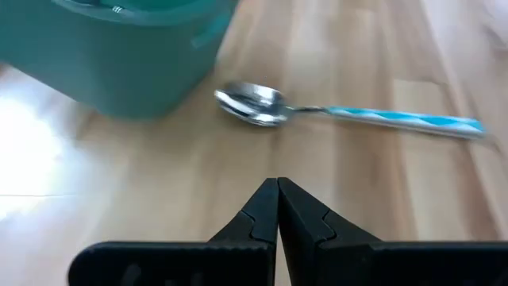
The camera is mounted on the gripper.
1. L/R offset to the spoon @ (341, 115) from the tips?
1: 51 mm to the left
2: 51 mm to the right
2
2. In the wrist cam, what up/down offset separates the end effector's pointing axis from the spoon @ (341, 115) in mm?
13 mm up
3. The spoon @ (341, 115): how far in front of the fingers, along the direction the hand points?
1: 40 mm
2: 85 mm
2
